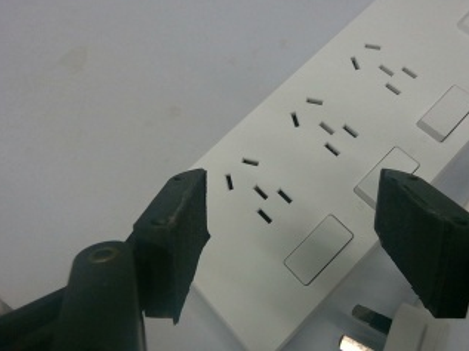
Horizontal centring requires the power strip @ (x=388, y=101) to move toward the left.
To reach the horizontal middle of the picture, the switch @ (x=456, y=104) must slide left.
